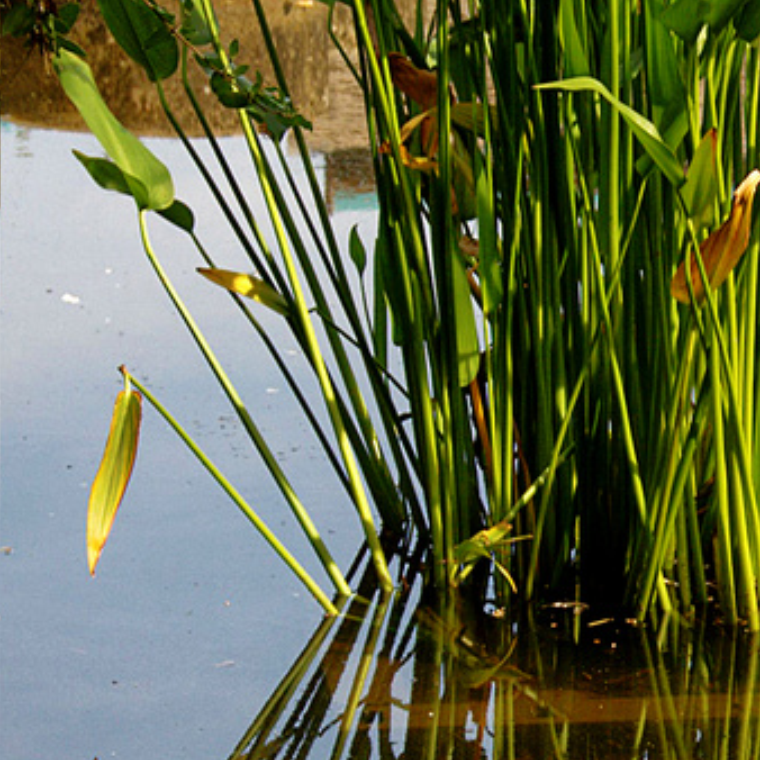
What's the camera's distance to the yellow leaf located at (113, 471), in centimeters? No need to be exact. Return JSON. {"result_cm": 282}
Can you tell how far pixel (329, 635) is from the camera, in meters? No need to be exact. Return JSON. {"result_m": 2.98}
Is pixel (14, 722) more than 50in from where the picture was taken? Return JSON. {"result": true}
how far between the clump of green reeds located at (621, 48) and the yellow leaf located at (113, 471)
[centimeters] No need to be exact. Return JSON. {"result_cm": 55}
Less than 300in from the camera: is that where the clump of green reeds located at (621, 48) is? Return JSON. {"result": true}
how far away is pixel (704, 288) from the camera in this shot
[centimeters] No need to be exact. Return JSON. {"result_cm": 274}
